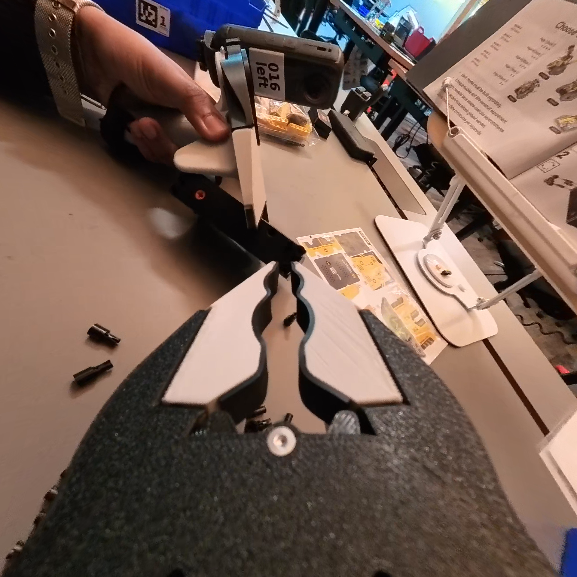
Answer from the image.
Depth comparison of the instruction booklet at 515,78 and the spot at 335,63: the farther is the instruction booklet at 515,78.
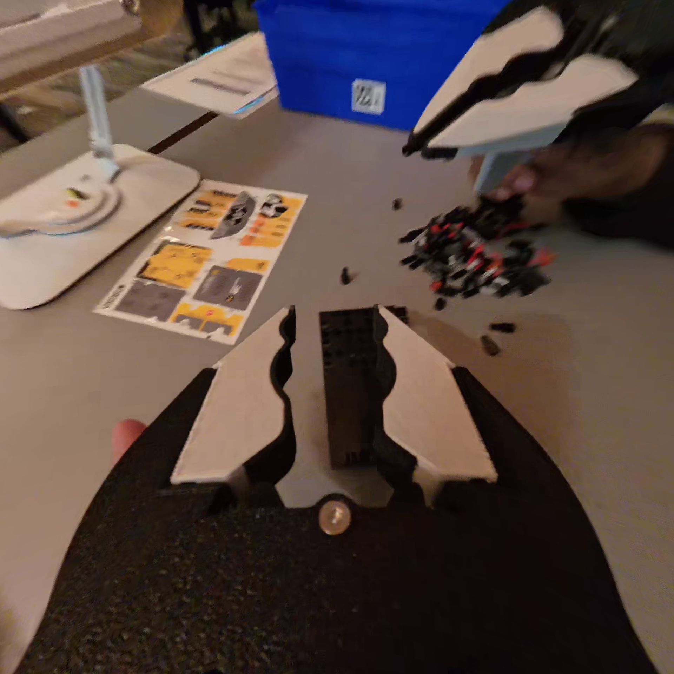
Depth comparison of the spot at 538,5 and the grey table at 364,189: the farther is the grey table at 364,189.
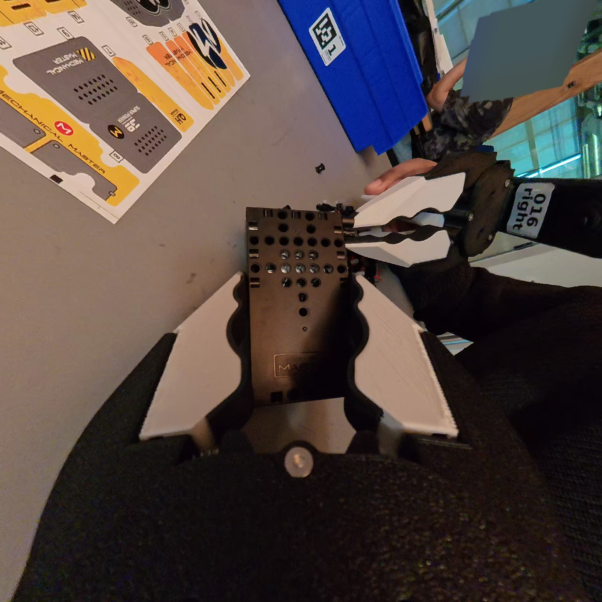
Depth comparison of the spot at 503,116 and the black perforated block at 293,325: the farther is the spot at 503,116.
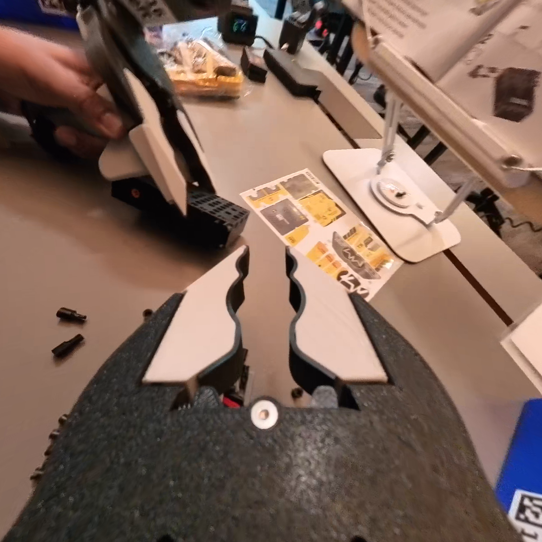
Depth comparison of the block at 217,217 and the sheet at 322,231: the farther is the sheet.
